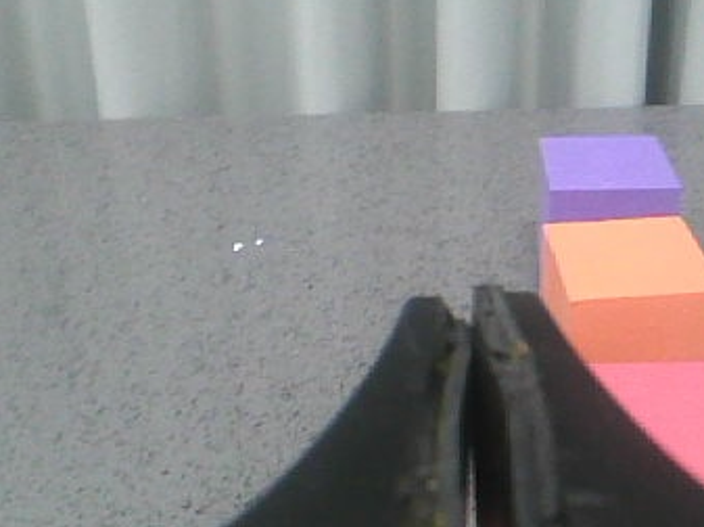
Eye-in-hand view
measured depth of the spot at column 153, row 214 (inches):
23.4
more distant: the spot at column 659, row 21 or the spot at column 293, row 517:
spot at column 659, row 21
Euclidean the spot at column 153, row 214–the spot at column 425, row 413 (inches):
20.4
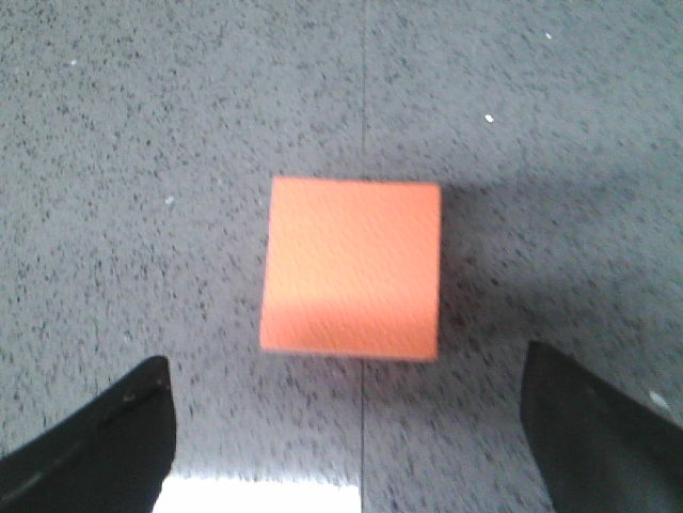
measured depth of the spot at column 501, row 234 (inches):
9.6
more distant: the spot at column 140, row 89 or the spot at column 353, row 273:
spot at column 140, row 89
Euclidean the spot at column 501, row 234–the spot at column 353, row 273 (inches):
3.7
